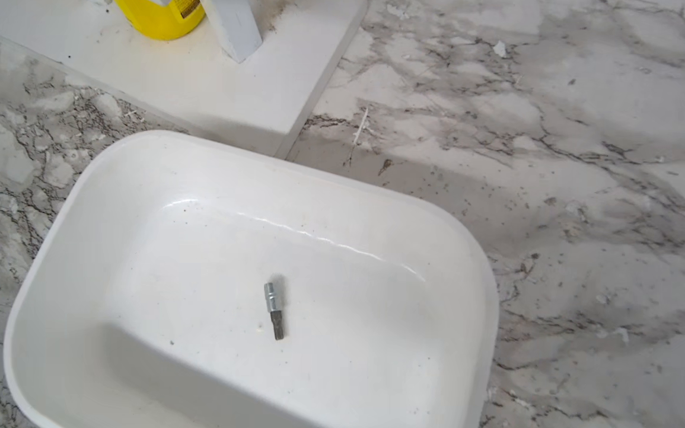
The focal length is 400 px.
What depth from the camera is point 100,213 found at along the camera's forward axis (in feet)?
0.782

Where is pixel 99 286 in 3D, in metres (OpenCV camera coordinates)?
(-0.167, 0.046, 0.253)

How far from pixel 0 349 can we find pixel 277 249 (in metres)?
0.217

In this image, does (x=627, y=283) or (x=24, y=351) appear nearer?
(x=24, y=351)

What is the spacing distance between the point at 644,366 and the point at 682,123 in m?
0.147

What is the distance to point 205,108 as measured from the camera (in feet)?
0.969

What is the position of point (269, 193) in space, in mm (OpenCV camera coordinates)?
(-47, -11, 246)

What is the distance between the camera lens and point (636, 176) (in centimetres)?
27.1

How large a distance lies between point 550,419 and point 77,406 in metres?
0.257

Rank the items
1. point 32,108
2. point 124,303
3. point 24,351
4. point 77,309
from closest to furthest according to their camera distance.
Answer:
point 24,351 < point 77,309 < point 124,303 < point 32,108

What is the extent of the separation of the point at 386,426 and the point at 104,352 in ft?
0.627

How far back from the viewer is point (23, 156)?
313 mm

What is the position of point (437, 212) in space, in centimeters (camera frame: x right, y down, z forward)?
(4.5, 0.0, 20.2)

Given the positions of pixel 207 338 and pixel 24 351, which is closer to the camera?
pixel 24 351

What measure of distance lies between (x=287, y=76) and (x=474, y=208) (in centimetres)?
15.8

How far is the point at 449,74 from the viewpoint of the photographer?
1.011 feet

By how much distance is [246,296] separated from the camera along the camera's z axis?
0.257 m

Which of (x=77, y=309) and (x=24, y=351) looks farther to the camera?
(x=77, y=309)

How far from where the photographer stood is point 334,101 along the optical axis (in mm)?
308

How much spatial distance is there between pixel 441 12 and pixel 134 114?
0.843 feet

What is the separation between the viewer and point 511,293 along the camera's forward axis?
252 millimetres

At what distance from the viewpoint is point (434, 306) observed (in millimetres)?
247

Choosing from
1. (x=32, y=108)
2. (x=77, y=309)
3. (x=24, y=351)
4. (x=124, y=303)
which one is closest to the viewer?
(x=24, y=351)
